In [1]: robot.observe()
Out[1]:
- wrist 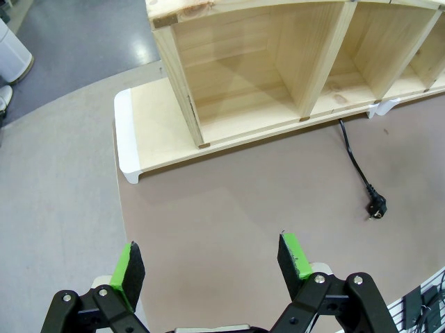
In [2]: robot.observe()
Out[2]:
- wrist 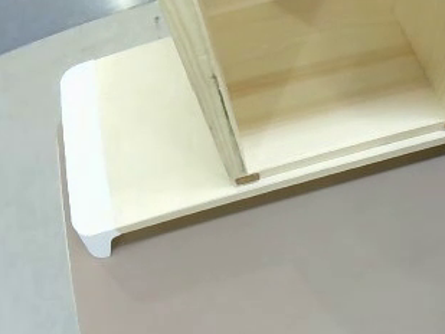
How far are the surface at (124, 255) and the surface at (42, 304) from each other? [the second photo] 101.3 cm
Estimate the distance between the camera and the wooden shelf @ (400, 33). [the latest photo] 47.7 cm
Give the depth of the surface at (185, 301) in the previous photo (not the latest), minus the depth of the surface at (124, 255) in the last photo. -8.5 cm
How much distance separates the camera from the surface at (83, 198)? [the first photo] 137.3 cm
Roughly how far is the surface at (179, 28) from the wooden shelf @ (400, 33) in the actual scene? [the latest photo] 29.2 cm
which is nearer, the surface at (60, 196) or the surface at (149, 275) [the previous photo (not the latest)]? the surface at (149, 275)
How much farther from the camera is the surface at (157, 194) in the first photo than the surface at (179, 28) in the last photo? 21.8 cm
